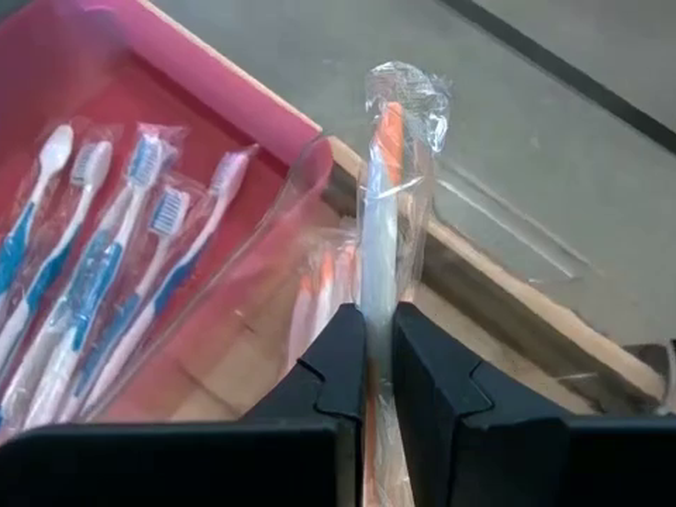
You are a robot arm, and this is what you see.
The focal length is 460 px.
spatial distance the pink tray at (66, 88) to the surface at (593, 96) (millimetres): 1511
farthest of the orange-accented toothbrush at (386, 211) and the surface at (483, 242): surface at (483, 242)
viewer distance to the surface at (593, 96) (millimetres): 1393
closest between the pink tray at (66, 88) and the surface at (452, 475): surface at (452, 475)
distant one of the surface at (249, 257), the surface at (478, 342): surface at (478, 342)
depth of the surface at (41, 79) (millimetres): 272
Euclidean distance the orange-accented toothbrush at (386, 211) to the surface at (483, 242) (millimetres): 183
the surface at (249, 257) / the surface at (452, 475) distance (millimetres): 171
